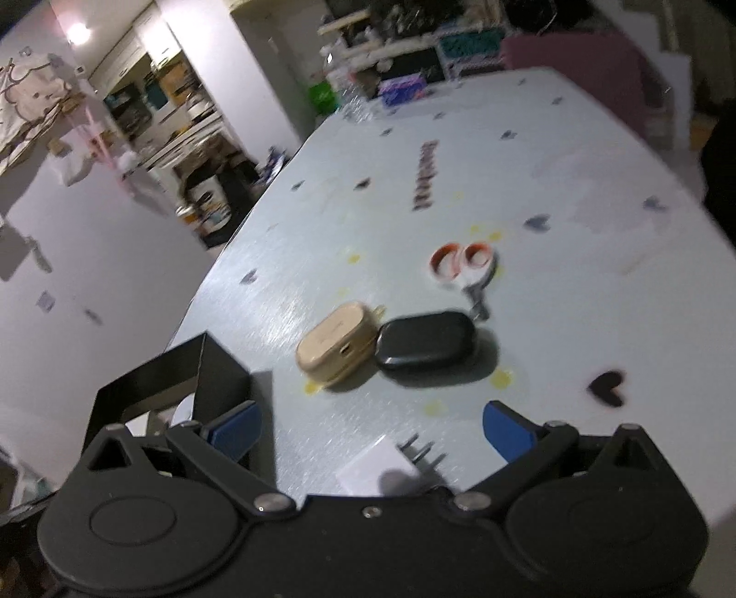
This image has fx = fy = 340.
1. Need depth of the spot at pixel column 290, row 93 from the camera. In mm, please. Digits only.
1805
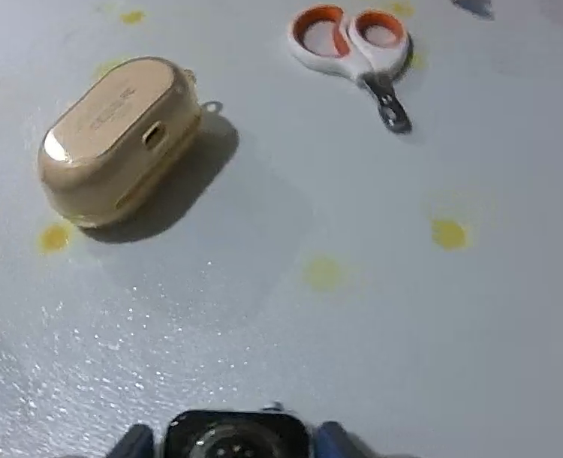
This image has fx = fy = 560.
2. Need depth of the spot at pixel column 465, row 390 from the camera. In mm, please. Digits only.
172
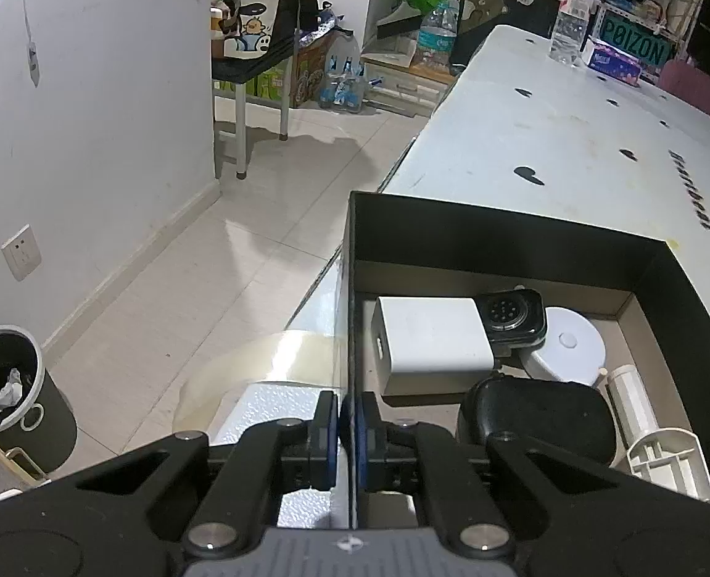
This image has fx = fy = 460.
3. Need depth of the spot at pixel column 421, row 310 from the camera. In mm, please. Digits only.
221
